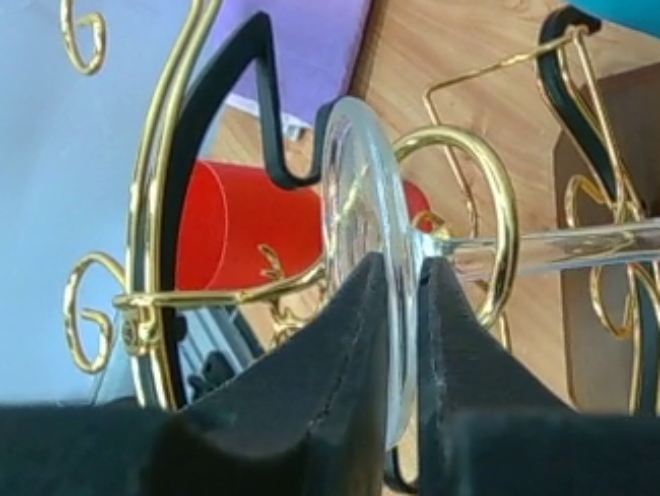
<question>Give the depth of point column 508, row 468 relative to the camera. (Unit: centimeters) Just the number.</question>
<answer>3.2</answer>
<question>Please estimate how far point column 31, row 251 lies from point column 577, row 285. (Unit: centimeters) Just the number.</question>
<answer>63.4</answer>
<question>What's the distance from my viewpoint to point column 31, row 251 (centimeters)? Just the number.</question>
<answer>89.1</answer>
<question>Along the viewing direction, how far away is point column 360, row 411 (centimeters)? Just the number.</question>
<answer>8.4</answer>
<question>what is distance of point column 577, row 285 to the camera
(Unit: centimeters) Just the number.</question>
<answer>45.4</answer>
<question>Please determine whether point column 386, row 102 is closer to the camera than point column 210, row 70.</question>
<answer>no</answer>
